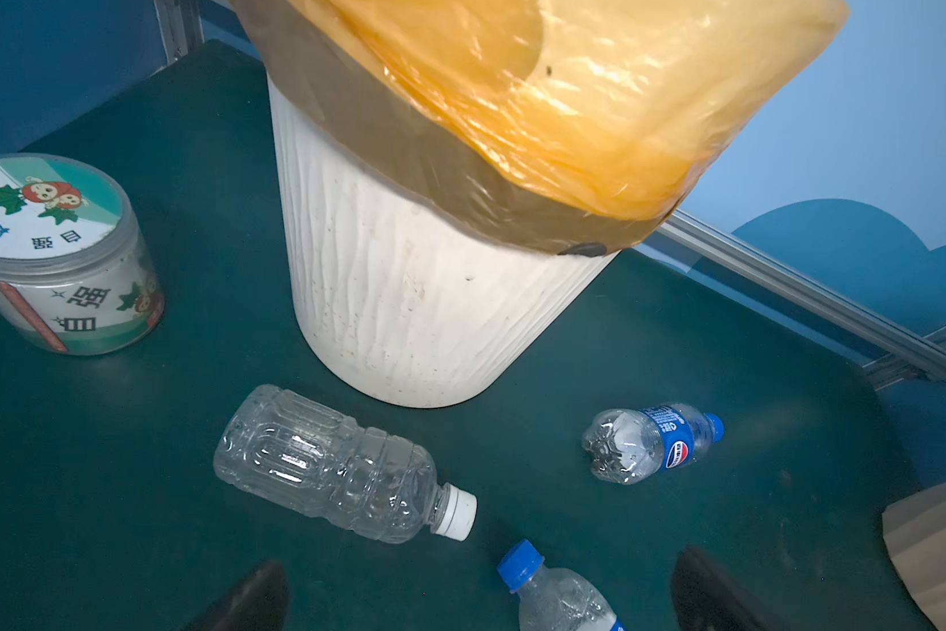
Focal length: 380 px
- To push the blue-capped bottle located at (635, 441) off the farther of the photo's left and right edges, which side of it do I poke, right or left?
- Right
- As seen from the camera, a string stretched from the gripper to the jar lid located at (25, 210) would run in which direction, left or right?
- Left
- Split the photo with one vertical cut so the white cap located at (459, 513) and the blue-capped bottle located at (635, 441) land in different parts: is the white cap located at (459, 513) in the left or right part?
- Left
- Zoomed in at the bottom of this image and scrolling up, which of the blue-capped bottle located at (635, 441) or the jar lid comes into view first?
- The blue-capped bottle
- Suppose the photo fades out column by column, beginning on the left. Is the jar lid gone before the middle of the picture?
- Yes
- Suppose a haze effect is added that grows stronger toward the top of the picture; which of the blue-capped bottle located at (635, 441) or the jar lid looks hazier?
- The jar lid
